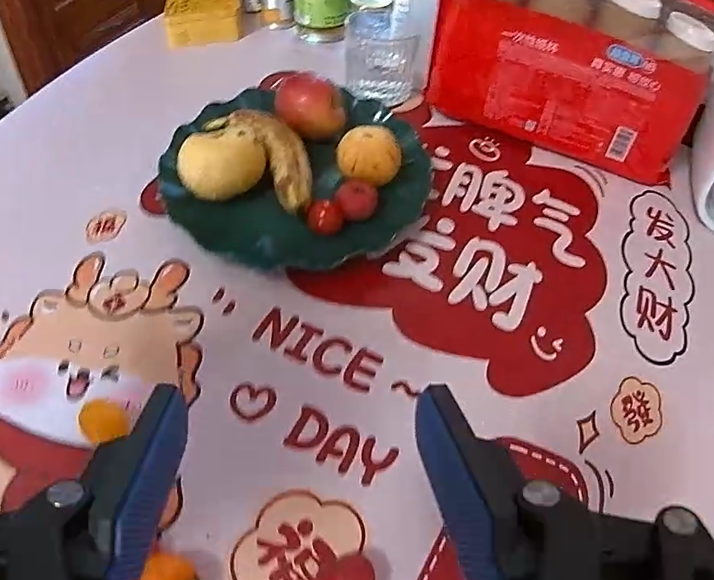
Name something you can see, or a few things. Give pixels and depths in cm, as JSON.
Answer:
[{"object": "green plate", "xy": [234, 240], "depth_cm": 39.3}, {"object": "small red fruit", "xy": [347, 576], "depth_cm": 26.9}, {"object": "apple", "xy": [310, 105], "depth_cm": 43.3}]

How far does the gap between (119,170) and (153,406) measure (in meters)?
0.418

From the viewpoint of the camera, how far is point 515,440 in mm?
326

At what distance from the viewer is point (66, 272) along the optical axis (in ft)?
1.232

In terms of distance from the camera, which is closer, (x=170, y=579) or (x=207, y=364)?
(x=170, y=579)

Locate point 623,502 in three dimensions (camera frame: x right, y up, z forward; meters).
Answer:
(0.194, -0.151, 0.301)

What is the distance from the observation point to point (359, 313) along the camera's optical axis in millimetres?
376

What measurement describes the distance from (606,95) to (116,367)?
495 mm

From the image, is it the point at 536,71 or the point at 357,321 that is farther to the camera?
the point at 536,71

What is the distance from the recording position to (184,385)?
33.1 cm

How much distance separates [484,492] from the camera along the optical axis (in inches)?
3.26

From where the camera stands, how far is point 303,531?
0.283 m

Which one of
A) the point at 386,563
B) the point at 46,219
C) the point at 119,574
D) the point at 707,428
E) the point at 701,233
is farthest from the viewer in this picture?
the point at 701,233

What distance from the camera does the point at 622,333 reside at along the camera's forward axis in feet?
1.251

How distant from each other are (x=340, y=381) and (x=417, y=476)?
0.276 ft

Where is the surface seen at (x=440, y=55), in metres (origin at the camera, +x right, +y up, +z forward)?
(0.091, 0.239, 0.474)

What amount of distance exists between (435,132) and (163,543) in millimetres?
453

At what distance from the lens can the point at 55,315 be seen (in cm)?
35.1
